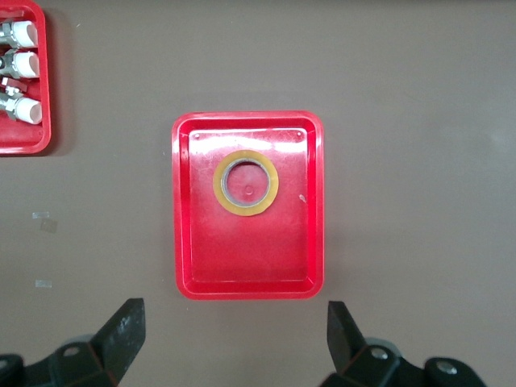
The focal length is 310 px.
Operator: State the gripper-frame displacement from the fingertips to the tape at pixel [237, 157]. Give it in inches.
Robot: 1.0 inches to the left, then 3.1 inches up, then 15.9 inches forward
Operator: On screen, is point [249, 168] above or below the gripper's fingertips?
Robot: above
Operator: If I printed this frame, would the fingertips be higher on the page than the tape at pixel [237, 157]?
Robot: no
